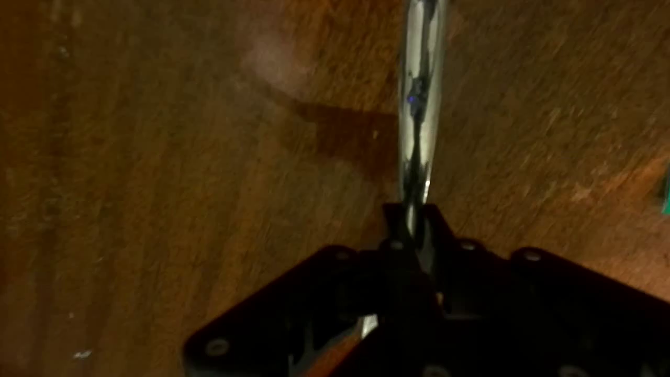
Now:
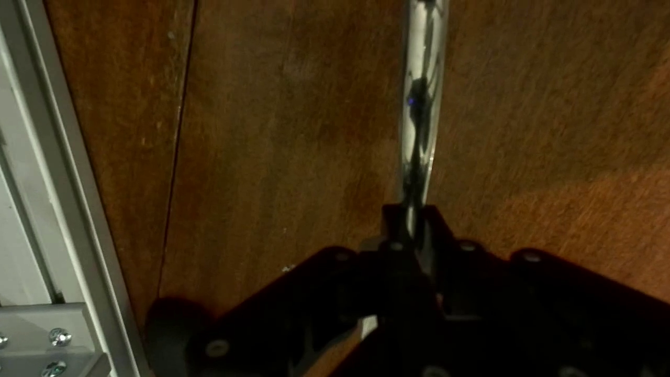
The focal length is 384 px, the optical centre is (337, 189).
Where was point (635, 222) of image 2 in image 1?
hidden
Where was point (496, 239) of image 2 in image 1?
hidden
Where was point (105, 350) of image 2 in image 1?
out of view
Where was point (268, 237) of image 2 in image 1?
[47, 322]
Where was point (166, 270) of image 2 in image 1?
out of view
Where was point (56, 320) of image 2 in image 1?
out of view
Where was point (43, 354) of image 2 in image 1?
out of view
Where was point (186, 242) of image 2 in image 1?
out of view
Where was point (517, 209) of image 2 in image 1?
hidden
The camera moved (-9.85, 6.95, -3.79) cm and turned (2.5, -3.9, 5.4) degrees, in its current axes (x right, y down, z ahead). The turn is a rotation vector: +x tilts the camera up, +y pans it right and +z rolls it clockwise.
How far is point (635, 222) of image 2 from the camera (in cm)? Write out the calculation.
In image 1: hidden, so can't triangulate
Depth ≈ 27.4 cm
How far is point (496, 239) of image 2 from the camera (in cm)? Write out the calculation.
In image 1: hidden, so can't triangulate
Depth ≈ 27.5 cm
